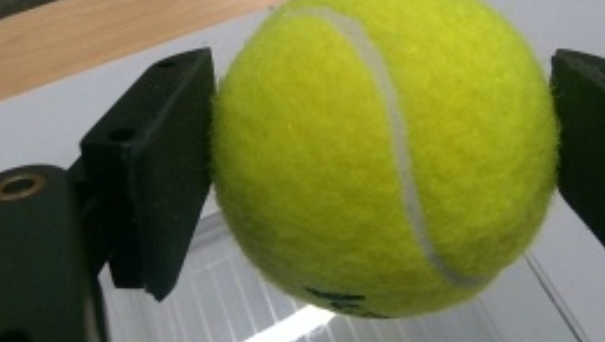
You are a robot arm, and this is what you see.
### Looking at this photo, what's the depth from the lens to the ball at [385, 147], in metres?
0.063 m

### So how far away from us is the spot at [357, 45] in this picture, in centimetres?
6.6 cm

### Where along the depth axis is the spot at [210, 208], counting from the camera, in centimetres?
27.1 cm

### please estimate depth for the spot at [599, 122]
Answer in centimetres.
7.9 cm

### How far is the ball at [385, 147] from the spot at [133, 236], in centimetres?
3.9 cm

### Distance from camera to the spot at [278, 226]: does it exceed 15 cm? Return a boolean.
false

